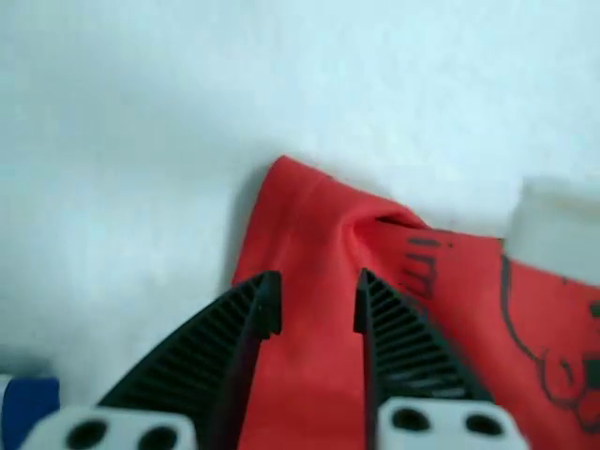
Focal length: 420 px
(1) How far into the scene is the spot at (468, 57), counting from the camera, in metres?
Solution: 0.166 m
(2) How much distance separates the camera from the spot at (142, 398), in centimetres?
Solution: 8.2 cm
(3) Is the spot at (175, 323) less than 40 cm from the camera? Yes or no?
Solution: yes
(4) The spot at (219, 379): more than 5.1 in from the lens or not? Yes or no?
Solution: no
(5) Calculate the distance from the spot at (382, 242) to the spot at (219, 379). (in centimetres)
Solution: 10.7 cm
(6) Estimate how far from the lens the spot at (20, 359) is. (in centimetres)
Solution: 18.9 cm
